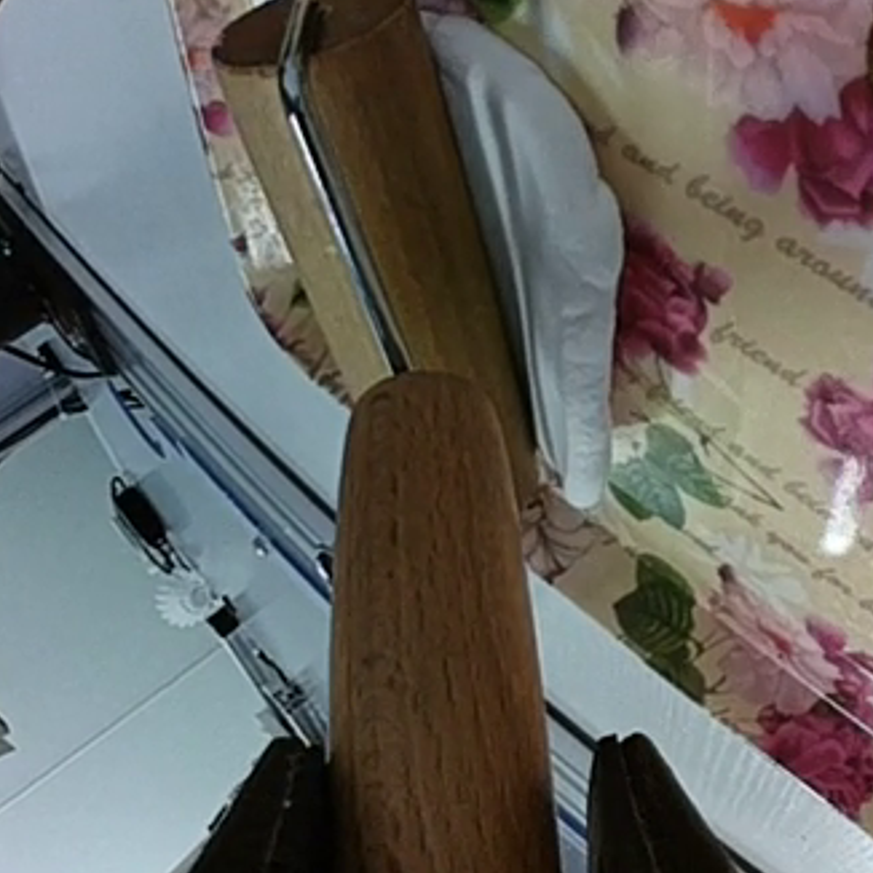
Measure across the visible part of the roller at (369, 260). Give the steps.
True size ≈ 2.7 cm
Endpoints: (304, 283), (476, 225)
Apparent size = √((476 − 304)² + (283 − 225)²) = 182 px
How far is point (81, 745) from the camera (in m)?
1.61
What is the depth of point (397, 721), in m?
0.09
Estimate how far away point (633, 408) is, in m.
0.16
